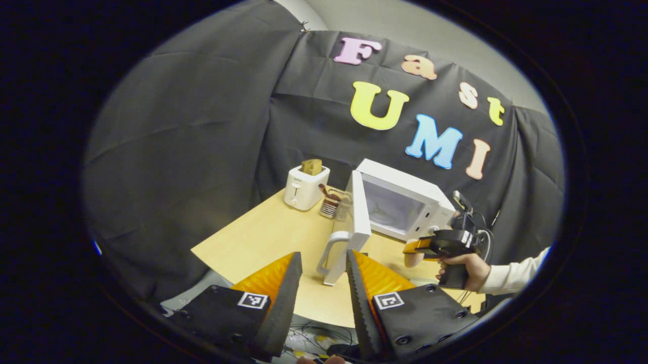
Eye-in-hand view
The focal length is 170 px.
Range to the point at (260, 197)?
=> 118.0 cm
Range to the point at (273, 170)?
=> 108.5 cm
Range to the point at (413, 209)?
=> 64.3 cm
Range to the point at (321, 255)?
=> 49.4 cm
